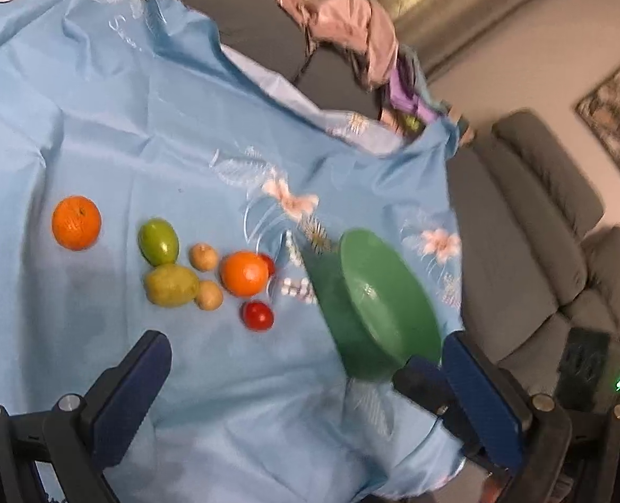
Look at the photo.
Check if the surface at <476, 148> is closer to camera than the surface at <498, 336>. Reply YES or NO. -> NO
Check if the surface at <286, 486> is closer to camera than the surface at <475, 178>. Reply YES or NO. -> YES
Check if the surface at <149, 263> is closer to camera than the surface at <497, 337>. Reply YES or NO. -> YES
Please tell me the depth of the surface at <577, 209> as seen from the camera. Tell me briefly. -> I'd estimate 880 millimeters.
